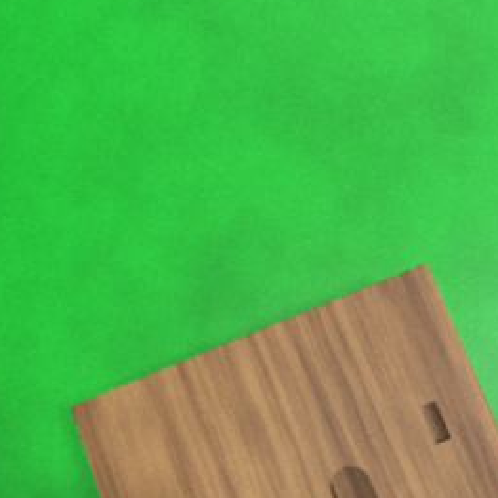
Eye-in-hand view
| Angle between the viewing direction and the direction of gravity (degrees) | 15° |
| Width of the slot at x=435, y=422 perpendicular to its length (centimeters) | 0.6 centimetres |
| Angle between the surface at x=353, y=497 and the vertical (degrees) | 90° |
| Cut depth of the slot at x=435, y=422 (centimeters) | 0.8 centimetres |
